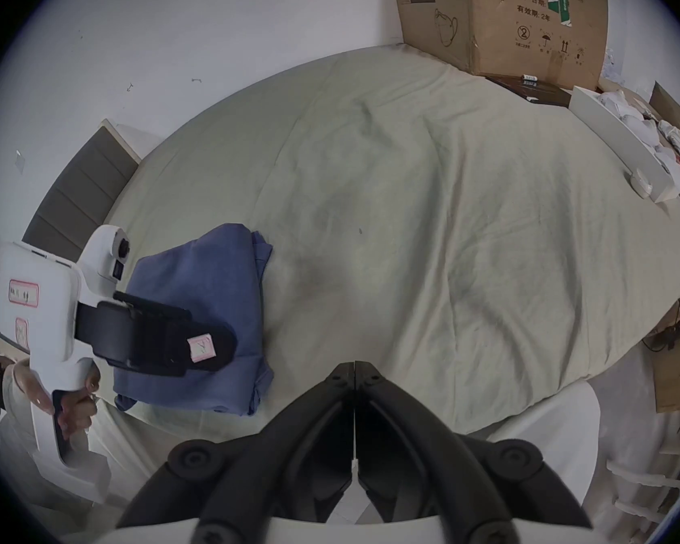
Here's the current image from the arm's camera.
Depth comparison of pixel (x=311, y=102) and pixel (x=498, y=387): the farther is pixel (x=311, y=102).
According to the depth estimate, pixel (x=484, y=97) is 0.278 meters from the camera.
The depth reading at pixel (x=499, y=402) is 0.116 meters.
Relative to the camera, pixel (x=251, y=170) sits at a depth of 0.317 meters.
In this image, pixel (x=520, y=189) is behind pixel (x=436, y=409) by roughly 0.054 meters.
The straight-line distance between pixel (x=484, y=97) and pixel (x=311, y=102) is 0.343 meters.
